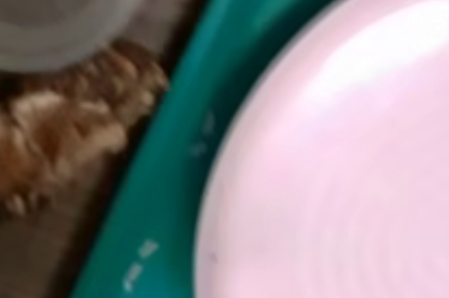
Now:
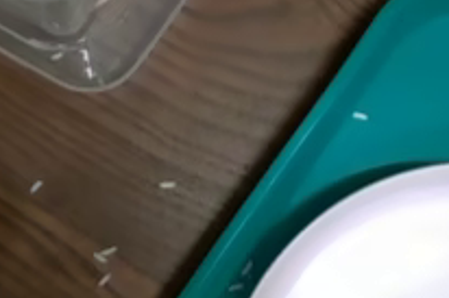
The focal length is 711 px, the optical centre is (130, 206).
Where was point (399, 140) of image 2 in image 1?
out of view
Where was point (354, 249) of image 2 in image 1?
[340, 74]
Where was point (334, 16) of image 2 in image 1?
out of view
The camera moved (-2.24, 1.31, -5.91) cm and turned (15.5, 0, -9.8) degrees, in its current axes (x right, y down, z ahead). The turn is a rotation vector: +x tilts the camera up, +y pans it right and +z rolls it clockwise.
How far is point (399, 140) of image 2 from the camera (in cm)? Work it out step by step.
Same point in image 1: out of view, so can't triangulate
Estimated depth ≈ 27.7 cm
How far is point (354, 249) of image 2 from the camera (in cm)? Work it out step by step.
Same point in image 1: (340, 74)
Lens distortion: small
Without the rotation = (340, 74) rotated by (-15.5, 0, 9.8) degrees = (342, 304)
Shift in y = 304 - 249 = 55 px
Pixels from centre = 304 - 206 = 98 px
Depth = (focal length * move down - pixels from centre * move ahead) / shift = (711 * 1.31 - 98 * (-5.91)) / 55 = (931.41 - (-579.18)) / 55 = 1510.59 / 55 = 27.5 cm
